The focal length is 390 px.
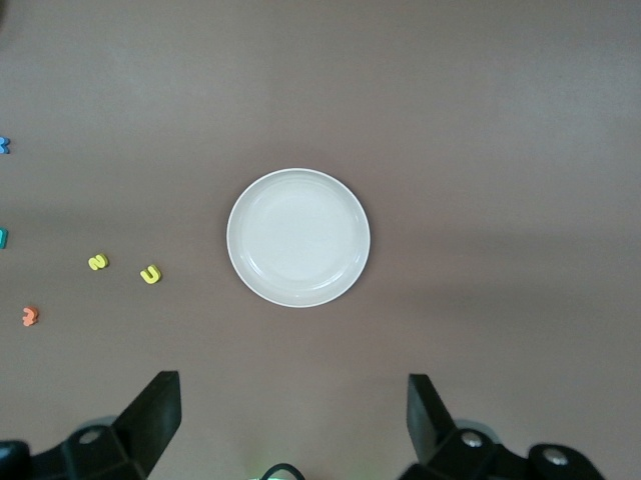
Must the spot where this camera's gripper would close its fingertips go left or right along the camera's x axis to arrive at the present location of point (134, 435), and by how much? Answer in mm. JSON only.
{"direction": "left", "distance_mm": 45}

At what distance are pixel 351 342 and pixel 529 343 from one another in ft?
0.894

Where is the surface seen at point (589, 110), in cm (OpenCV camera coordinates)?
(35.1, -17.3, 50.6)

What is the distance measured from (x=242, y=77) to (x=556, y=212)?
18.47 inches

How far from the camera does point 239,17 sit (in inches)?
19.42

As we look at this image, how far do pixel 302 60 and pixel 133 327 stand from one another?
473mm

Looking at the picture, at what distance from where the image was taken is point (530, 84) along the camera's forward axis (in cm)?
50.1

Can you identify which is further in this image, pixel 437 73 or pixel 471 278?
pixel 471 278

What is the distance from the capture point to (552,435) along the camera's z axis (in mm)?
625

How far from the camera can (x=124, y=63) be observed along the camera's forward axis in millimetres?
512

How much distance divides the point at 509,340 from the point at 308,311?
0.309 metres

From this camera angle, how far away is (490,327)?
0.585 meters

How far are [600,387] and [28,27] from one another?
97.2cm

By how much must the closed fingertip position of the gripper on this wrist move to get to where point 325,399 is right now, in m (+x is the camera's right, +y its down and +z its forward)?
(0.014, 0.197, 0.463)

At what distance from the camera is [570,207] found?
0.538m

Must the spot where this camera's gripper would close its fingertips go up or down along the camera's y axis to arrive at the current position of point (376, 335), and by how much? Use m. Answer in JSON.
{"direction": "down", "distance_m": 0.085}

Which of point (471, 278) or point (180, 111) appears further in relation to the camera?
point (471, 278)

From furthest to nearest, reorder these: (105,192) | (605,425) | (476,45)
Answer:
(605,425)
(105,192)
(476,45)

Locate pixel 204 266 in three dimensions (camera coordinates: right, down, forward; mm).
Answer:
(-176, 37, 578)

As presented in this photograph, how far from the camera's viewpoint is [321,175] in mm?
518

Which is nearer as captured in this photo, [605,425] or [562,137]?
[562,137]

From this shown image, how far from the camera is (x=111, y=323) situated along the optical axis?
1.993ft

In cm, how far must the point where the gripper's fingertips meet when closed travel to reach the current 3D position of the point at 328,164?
40.7

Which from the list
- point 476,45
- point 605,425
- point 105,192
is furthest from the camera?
point 605,425

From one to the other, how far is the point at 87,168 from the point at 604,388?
84.8cm

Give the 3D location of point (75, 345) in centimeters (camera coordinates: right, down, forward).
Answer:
(-39.9, 16.8, 61.9)

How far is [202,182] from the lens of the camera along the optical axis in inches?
21.54
